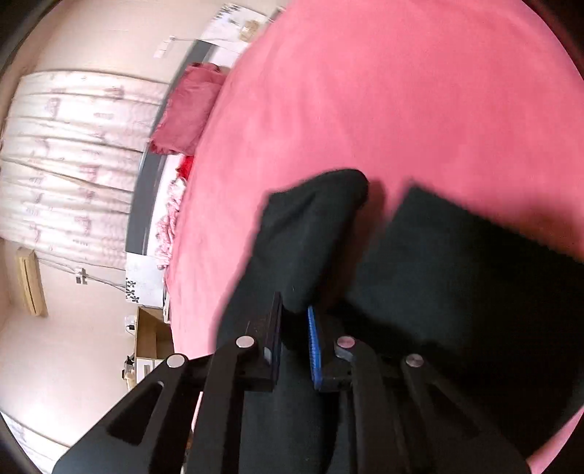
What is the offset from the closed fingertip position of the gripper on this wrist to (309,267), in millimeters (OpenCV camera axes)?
(10, -22, 7)

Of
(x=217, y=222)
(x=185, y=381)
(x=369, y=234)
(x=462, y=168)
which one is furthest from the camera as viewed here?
(x=217, y=222)

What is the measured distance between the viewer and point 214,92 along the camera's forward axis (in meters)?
1.244

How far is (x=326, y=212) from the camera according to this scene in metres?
0.138

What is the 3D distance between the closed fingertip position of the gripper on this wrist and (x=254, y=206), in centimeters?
23.3

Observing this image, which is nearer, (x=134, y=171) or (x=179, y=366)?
(x=179, y=366)

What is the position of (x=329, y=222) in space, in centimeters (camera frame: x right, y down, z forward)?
(2.3, -1.3, 13.7)

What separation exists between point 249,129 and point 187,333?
64.8 centimetres

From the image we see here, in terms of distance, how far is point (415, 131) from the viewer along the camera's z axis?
0.413 feet

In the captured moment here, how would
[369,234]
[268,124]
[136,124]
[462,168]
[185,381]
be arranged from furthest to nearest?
[136,124] > [268,124] > [369,234] > [462,168] > [185,381]

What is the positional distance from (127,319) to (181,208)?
1563 millimetres

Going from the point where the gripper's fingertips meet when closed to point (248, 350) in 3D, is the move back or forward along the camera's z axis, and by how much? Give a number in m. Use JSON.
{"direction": "back", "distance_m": 0.055}

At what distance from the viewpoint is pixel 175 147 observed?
1.358m

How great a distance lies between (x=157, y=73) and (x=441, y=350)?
2068 mm

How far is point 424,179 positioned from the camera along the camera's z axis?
119 millimetres

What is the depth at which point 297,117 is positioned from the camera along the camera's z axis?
27.4cm

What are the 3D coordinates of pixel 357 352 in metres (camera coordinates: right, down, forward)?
(0.023, 0.039, 0.070)

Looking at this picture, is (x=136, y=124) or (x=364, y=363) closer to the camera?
(x=364, y=363)

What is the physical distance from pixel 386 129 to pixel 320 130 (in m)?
0.095

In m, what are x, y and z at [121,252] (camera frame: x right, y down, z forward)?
(-1.511, 0.079, 1.560)

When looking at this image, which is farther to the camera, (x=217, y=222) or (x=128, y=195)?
(x=128, y=195)

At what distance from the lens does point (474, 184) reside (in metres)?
0.090

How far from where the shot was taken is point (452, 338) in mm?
79

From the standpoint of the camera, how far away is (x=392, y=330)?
0.350ft

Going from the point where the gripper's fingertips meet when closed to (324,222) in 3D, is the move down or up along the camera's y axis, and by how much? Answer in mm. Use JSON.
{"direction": "up", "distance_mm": 49}

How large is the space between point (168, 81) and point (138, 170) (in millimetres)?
759

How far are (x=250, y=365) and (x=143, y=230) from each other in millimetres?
1923
